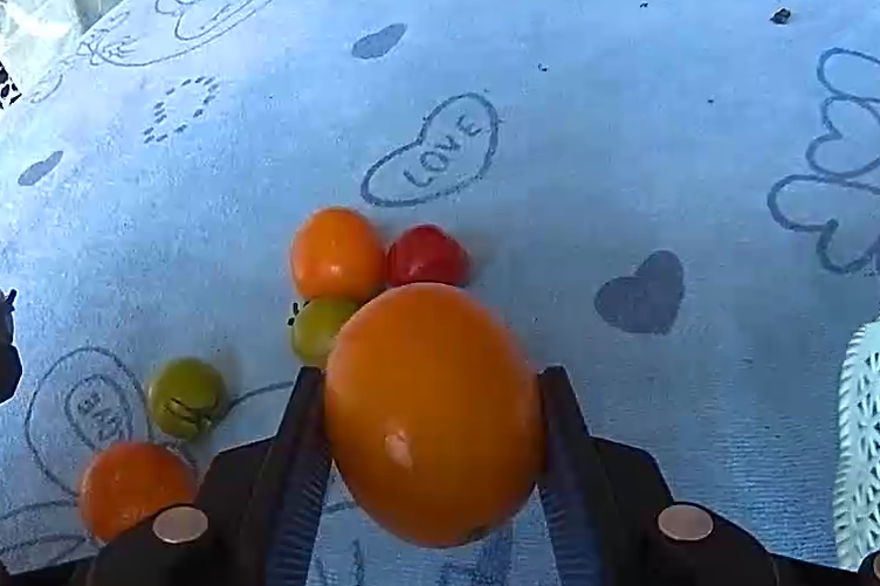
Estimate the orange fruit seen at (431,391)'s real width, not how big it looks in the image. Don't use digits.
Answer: three centimetres
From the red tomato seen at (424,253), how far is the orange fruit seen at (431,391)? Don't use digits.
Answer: fifteen centimetres
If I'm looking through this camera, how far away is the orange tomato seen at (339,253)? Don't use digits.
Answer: twenty-six centimetres
